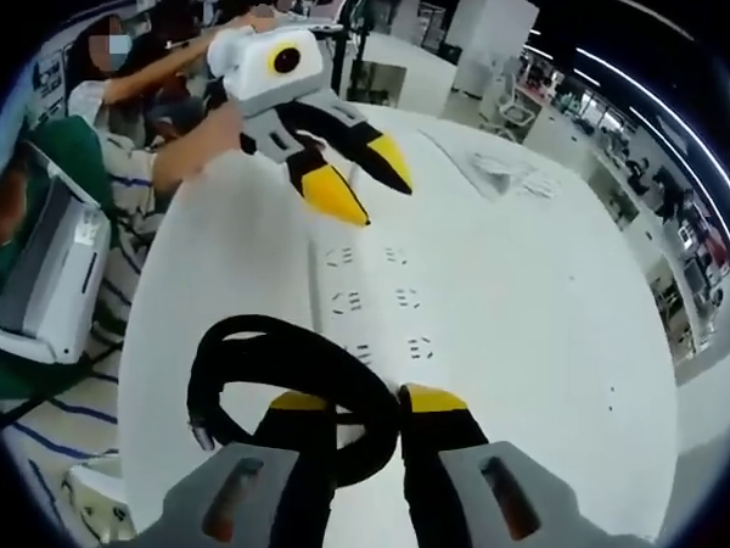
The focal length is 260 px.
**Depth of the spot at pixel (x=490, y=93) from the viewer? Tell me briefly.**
Maybe 251.6 cm.

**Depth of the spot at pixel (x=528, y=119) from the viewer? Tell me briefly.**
Maybe 209.4 cm.

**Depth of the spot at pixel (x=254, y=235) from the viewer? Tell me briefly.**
Maybe 25.9 cm.

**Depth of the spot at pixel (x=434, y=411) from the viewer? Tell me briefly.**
Maybe 8.2 cm.

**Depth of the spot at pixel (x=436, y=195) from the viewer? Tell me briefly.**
Maybe 35.5 cm.

